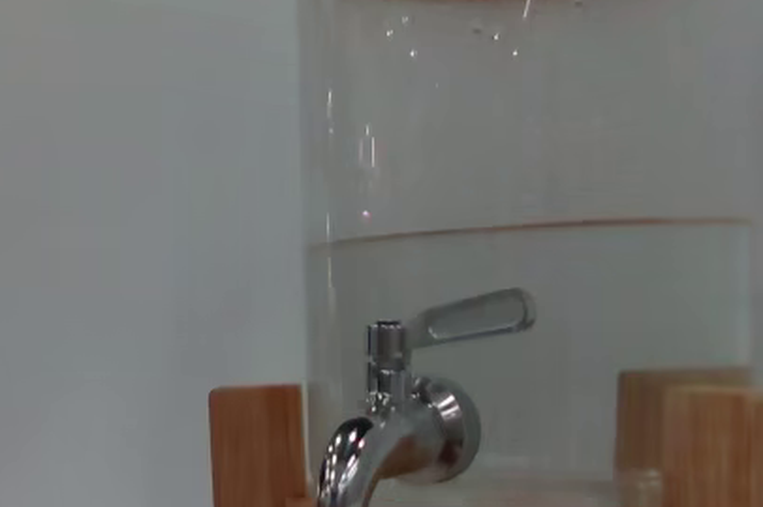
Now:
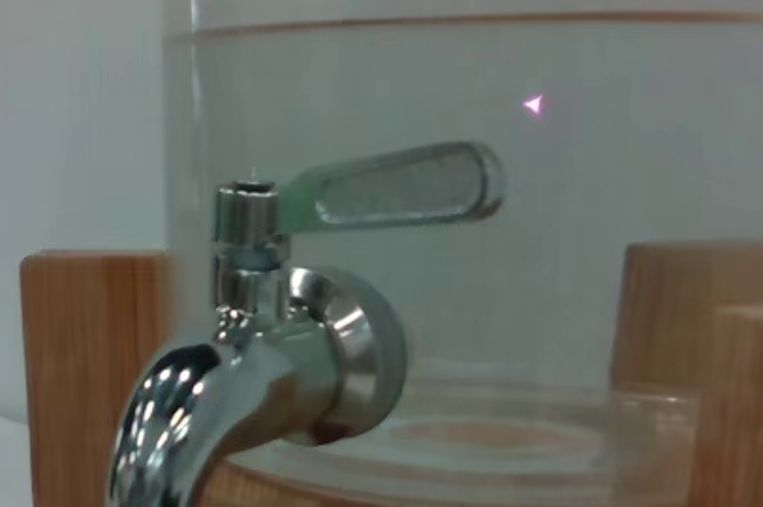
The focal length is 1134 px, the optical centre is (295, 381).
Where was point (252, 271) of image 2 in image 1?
[390, 370]
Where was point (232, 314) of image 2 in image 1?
[378, 396]
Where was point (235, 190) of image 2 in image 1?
[379, 325]
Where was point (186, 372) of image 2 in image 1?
[353, 434]
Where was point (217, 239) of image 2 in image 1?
[368, 353]
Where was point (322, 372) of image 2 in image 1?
[430, 434]
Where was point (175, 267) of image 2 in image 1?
[318, 389]
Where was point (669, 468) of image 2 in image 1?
[649, 491]
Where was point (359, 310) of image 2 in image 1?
[452, 397]
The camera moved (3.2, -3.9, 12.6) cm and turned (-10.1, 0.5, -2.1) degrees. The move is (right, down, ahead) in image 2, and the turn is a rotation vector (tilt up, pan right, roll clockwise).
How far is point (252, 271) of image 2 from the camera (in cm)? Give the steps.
Match in image 1: (390, 370)
Lens distortion: small
Without the rotation = (390, 370) rotated by (10.1, -0.5, 2.1) degrees = (386, 171)
Shift in x = 386 - 252 = 134 px
Pixels from centre = 386 - 295 = 91 px
Depth = (focal length · move right - pixels from centre · move ahead) / shift = (1134 · 3.2 - 91 · 12.6) / 134 = (3628.8 - 1146.6) / 134 = 2482.2 / 134 = 18.5 cm
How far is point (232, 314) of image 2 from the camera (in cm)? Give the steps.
Match in image 1: (378, 396)
Lens distortion: small
Without the rotation = (378, 396) rotated by (10.1, -0.5, 2.1) degrees = (372, 197)
Shift in x = 372 - 232 = 140 px
Pixels from centre = 372 - 295 = 77 px
Depth = (focal length · move right - pixels from centre · move ahead) / shift = (1134 · 3.2 - 77 · 12.6) / 140 = (3628.8 - 970.2) / 140 = 2658.6 / 140 = 19.0 cm
